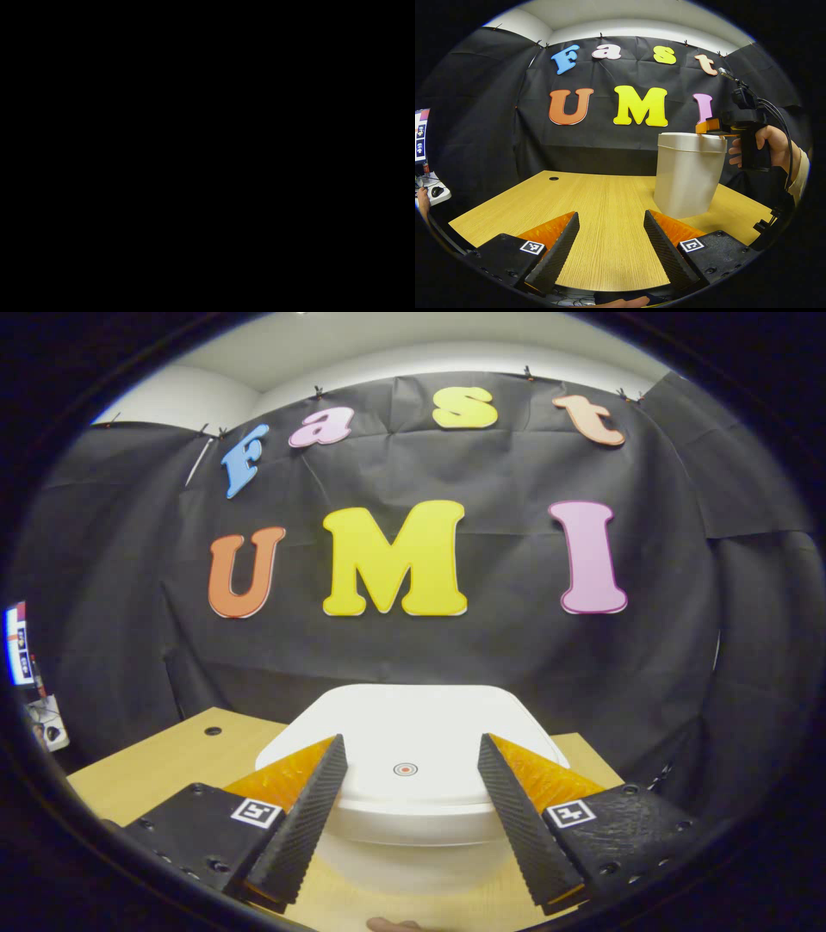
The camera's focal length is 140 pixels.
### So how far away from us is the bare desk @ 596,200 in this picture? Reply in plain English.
From the viewpoint of this photo, the bare desk @ 596,200 is 17.7 inches away.

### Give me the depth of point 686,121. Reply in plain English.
Point 686,121 is at a depth of 30.2 inches.

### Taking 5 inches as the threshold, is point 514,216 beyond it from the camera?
yes

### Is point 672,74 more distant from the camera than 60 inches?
no

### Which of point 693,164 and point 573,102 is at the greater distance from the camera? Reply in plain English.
Of point 693,164 and point 573,102, the one with the larger depth is point 573,102.

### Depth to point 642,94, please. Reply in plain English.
Along the camera's viewing axis, point 642,94 is 30.3 inches out.

